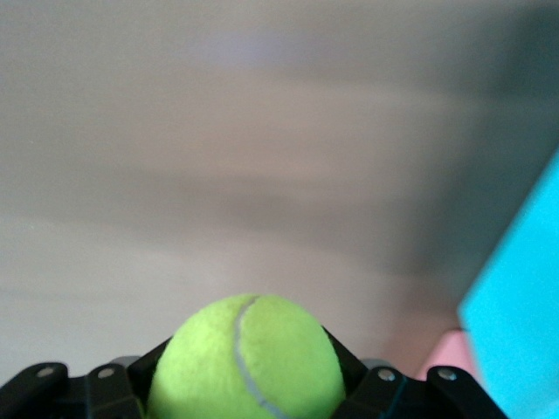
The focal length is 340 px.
The segment joining the ball seen at 244,363 and the spot at 408,30 has a length of 16.7 cm.
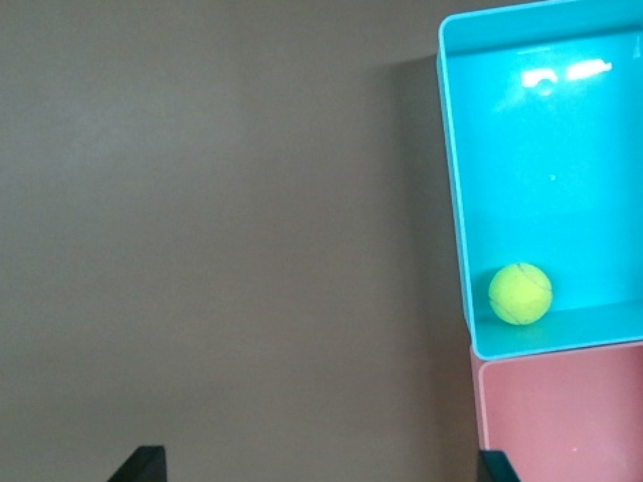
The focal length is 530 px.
The segment joining the blue bin seen at 452,157 and the yellow-green tennis ball seen at 520,291 has a length of 16.0 cm.
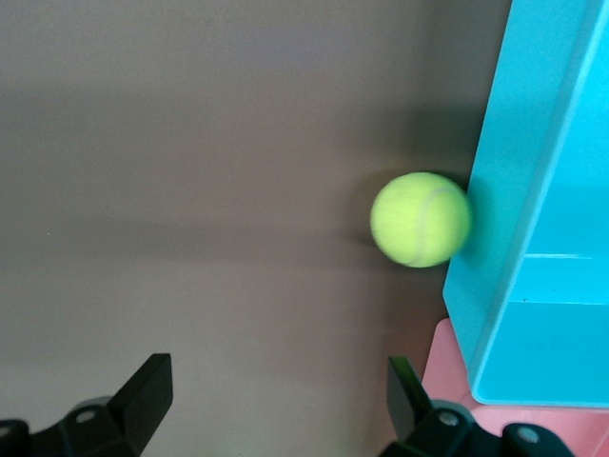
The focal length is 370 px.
The segment joining the spot at 176,250 and the ball seen at 422,219 has a length of 19.9 cm.
